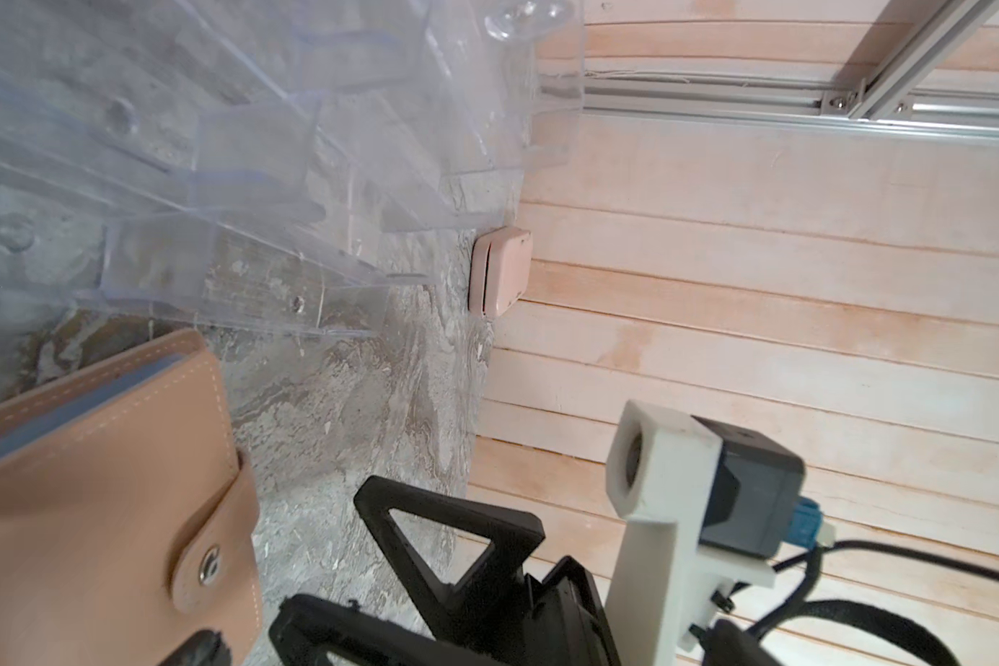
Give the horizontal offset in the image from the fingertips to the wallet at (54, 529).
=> 9.9 cm left, roughly.
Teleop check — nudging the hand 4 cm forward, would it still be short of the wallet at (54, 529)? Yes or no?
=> no
